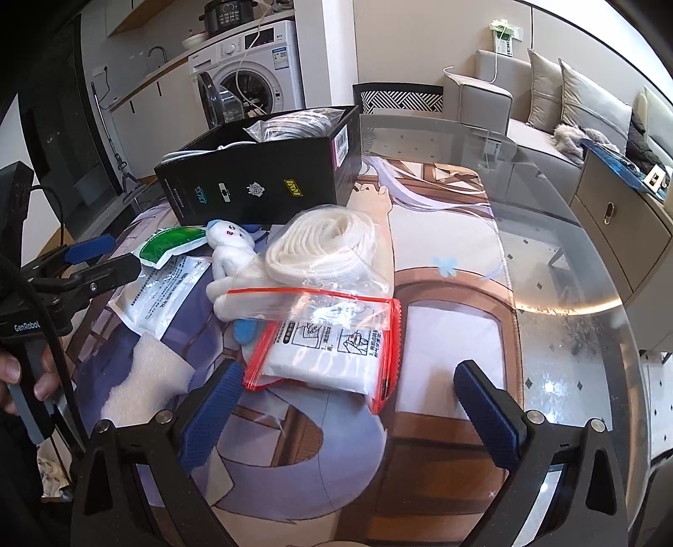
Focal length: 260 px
From where the camera is, is point (x=276, y=439) the more distant one compared to point (x=393, y=266)? (yes/no) Answer: no
Point (x=504, y=114) from point (x=387, y=321), distance? Answer: approximately 907mm
I'd like to know the distance between point (x=276, y=439) and point (x=214, y=487). Answer: approximately 45mm
What's the distance from my viewpoint to point (x=387, y=321)? Answer: approximately 116mm
Range to point (x=348, y=271)? Answer: approximately 124mm
In the actual world, point (x=186, y=319) is how far from point (x=348, y=271)? Answer: approximately 119mm
How much distance separates the camera from point (x=504, y=114)? Answer: approximately 584mm
